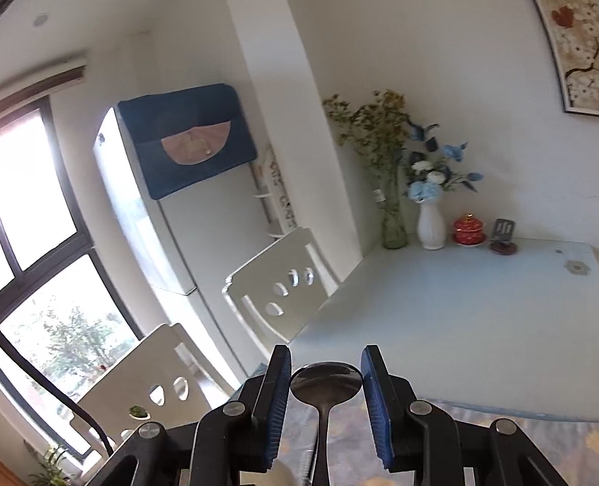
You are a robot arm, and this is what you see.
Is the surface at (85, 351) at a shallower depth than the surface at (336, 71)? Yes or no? no
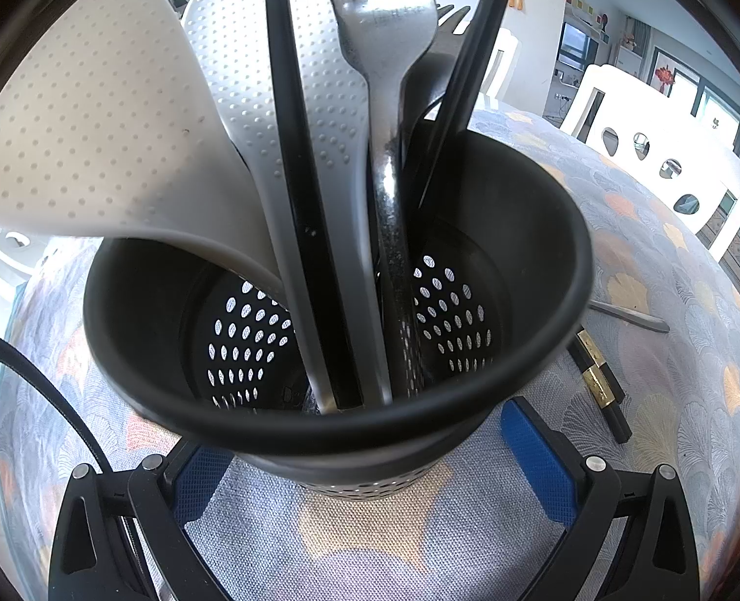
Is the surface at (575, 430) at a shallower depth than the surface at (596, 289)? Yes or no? yes
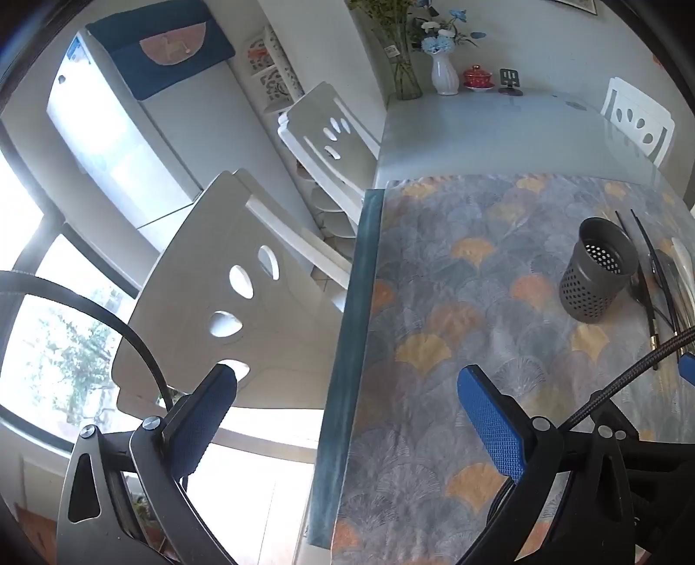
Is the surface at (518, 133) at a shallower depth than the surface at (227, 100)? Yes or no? yes
